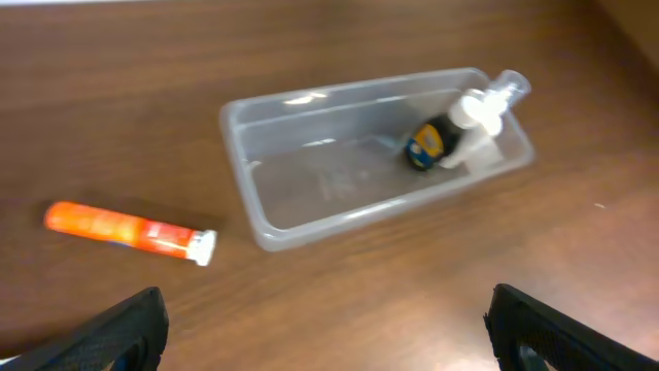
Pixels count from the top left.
[request] Someone faces the lens and wants the orange tube at 123,229. Starting from the dark bottle at 427,144, which way should they reach, their left or right?
[reply] Right.
[request] If pixels are streamed from the bottom row upward, does the orange tube at 123,229 arrive before the dark bottle at 427,144?
[reply] Yes.
[request] Turn this picture upside down. Is the orange tube at 123,229 then on the right or left of the dark bottle at 427,144?
[reply] Right.
